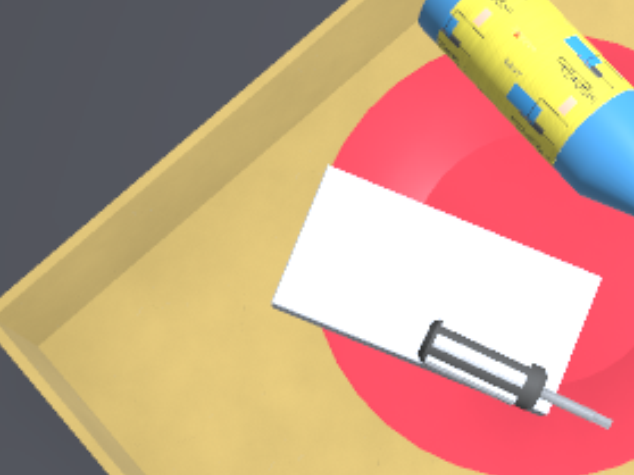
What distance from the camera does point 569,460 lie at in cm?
91.1

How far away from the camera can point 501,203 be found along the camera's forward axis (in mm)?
963

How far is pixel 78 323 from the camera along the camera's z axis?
99.3 centimetres

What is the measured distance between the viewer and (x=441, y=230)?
35.66 inches

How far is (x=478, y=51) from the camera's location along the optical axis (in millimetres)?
920

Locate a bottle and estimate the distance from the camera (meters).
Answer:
(560,94), 0.900 meters
